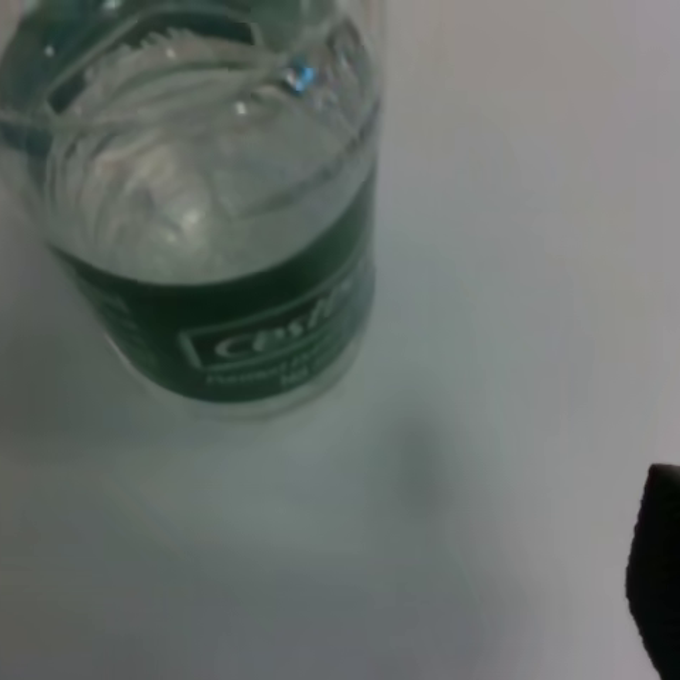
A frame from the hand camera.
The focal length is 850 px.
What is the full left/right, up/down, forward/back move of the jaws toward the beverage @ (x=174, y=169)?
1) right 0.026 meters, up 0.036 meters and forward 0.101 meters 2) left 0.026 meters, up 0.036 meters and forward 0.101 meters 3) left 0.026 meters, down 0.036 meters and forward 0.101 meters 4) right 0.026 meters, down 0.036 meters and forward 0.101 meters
2) left 0.026 meters, up 0.036 meters and forward 0.101 meters
